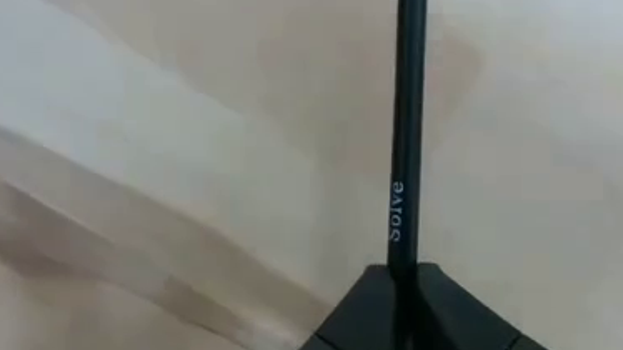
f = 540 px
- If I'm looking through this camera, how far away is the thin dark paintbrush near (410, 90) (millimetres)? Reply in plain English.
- In this image, the depth of the thin dark paintbrush near (410, 90) is roughly 107 mm.
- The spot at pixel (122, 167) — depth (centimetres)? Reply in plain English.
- Seen from the camera, the spot at pixel (122, 167) lies at a depth of 13.7 cm.
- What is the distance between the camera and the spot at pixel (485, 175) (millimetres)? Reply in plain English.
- From the viewpoint of this photo, the spot at pixel (485, 175) is 130 mm away.
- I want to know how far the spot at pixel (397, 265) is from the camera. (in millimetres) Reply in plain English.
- The estimated depth of the spot at pixel (397, 265) from the camera is 102 mm.
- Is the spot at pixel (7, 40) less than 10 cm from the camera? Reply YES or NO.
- NO.
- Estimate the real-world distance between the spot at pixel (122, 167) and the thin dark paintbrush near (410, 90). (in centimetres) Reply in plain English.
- The distance separating the spot at pixel (122, 167) and the thin dark paintbrush near (410, 90) is roughly 7.3 cm.
